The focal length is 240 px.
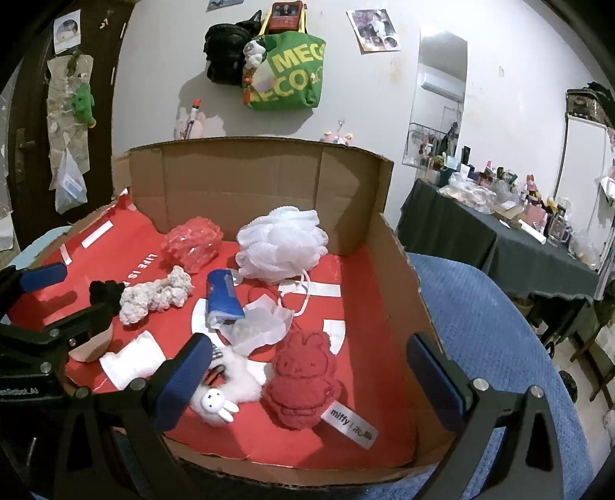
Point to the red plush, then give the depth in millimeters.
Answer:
(304,381), 124 millimeters

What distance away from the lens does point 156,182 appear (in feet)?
0.857

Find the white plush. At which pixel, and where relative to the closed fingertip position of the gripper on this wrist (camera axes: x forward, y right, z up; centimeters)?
(227, 389), offset (-0.4, -5.1, -3.9)

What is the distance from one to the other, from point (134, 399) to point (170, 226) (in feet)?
0.994

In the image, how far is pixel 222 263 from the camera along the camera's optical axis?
0.260m

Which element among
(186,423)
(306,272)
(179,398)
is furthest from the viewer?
(306,272)

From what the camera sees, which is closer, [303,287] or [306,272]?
[303,287]

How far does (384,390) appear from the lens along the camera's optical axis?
13.4 centimetres

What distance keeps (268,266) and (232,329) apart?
69 millimetres

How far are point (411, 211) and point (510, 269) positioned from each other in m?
0.622

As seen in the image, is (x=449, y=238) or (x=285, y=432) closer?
(x=285, y=432)

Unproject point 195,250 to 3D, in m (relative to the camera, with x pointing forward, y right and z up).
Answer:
(0.223, -0.116, 0.017)

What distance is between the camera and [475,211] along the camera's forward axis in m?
0.658

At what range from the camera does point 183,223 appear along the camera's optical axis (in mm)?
295

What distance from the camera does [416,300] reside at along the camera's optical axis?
0.443ft

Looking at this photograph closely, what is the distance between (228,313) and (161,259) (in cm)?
15.1

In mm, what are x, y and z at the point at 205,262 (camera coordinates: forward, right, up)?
(245, -114, 5)

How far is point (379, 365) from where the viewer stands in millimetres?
151

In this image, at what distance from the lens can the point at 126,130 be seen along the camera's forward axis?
3.008 feet
